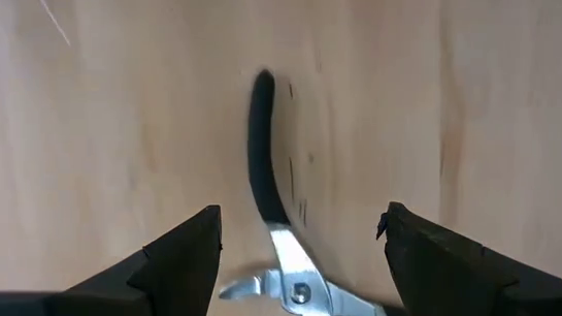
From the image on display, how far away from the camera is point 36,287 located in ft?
0.582

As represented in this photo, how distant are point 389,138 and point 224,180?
0.281 ft

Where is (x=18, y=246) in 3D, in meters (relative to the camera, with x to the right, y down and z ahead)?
(-0.142, 0.047, 0.174)

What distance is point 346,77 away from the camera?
164mm

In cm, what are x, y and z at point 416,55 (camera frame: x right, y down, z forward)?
(6.5, -4.9, 16.3)

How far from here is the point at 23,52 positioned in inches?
6.36

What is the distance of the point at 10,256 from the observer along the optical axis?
175 mm

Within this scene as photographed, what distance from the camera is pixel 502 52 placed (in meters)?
0.163

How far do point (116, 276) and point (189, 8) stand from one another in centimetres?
13.6

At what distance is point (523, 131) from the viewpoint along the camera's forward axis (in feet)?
0.552

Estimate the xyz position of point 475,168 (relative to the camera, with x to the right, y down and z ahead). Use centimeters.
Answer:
(9.9, 0.6, 17.0)

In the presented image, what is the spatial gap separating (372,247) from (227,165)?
8.7cm

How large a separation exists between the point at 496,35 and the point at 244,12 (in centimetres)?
12.1

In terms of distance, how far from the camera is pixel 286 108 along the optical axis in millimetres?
166

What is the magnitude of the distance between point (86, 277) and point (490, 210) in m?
0.217

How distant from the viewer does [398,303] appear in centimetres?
18.0

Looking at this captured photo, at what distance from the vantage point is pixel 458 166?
0.170 m

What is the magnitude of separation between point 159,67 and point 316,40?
0.254ft
